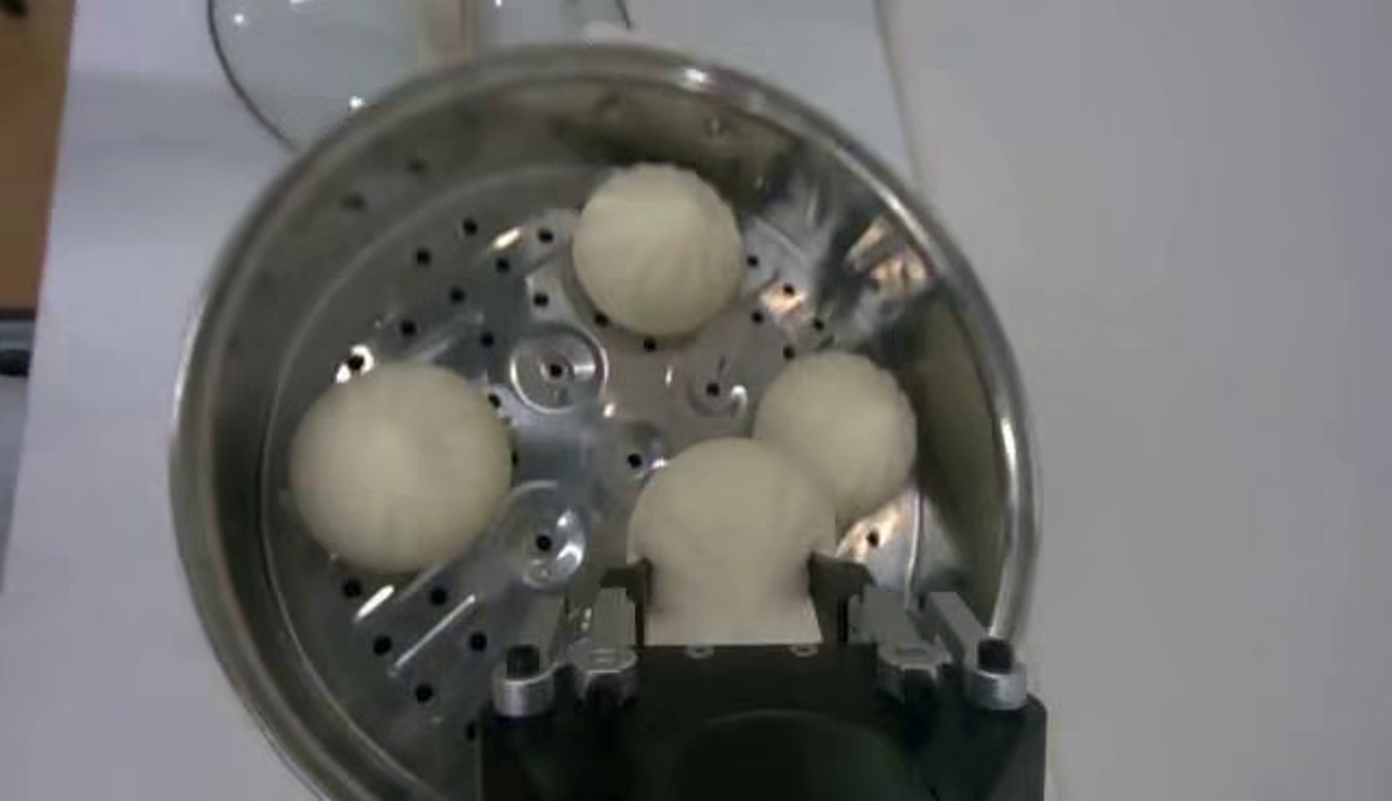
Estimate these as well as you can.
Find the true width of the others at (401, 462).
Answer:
about 7.1 centimetres
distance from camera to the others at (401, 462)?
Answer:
about 23.0 centimetres
